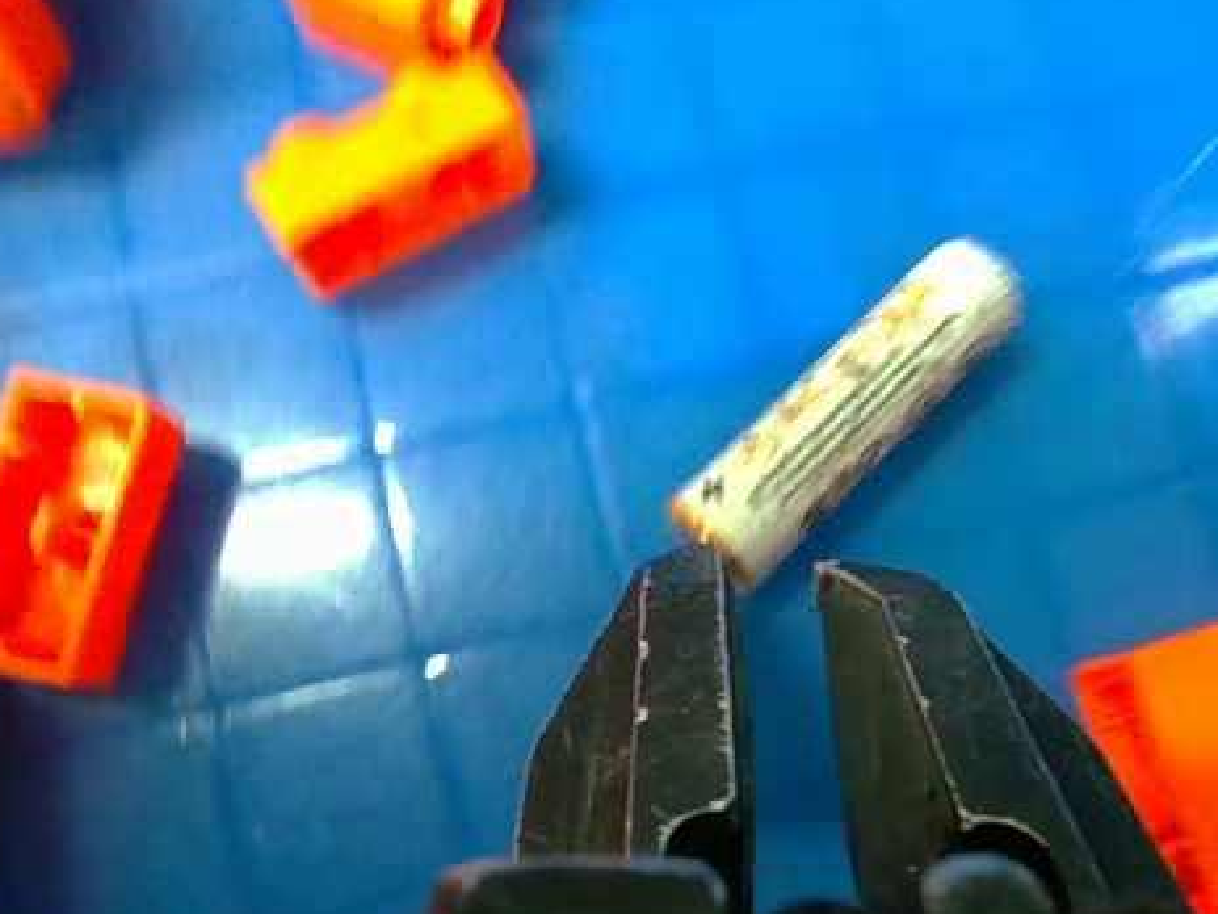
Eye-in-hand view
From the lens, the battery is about 114mm away.
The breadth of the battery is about 13mm.
